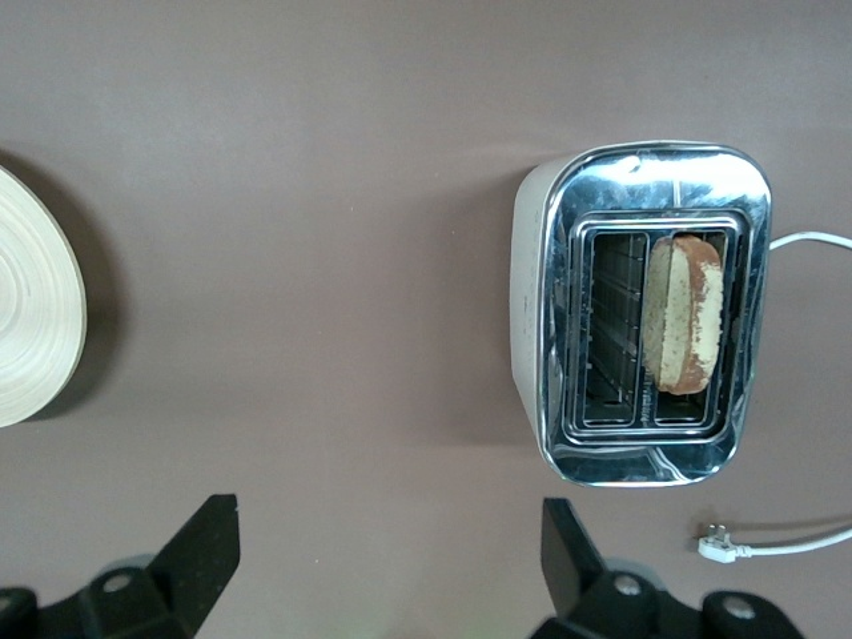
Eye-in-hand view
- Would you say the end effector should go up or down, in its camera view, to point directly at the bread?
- Up, toward the bread.
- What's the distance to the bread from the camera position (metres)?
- 0.317 m or so.
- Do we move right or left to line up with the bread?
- right
